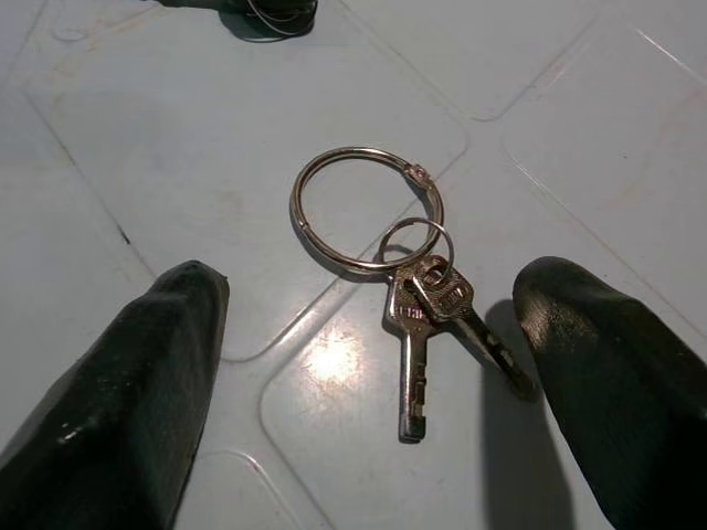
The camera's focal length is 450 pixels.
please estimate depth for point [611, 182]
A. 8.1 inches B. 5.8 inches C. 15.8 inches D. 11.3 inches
B
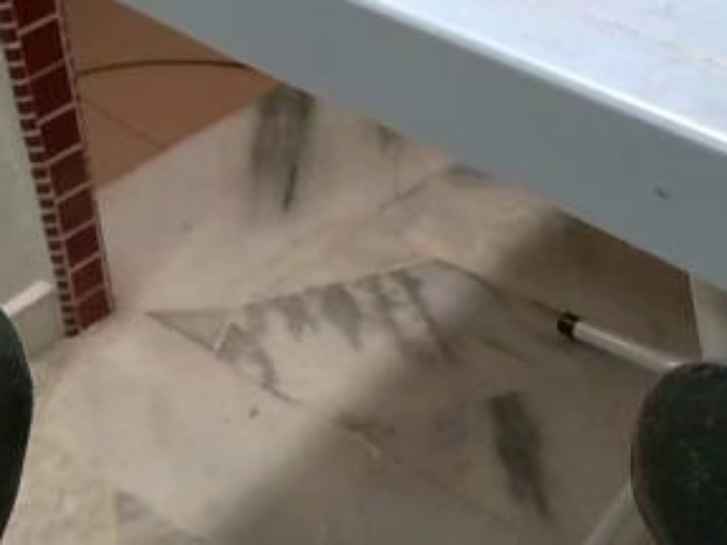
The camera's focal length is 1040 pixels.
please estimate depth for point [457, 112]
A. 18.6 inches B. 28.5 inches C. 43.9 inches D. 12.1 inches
D
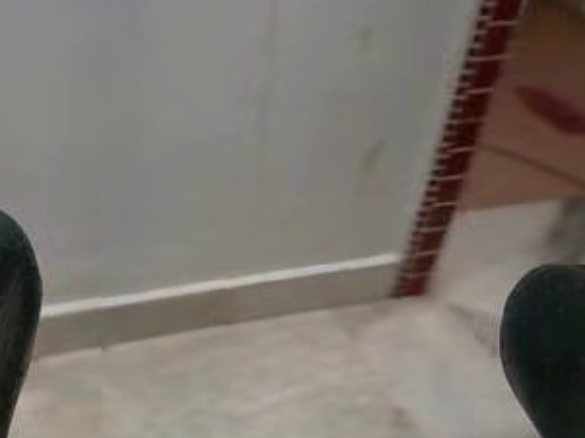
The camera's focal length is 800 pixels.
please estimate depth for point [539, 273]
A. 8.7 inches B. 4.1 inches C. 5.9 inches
B
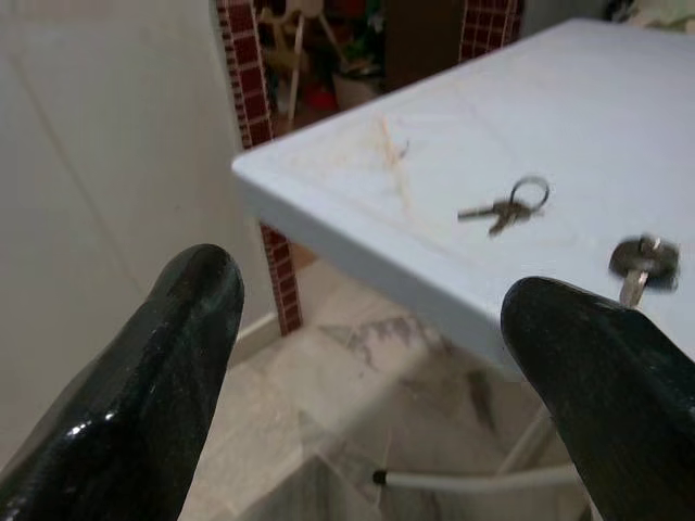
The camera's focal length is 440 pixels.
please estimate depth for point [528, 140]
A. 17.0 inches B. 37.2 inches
A
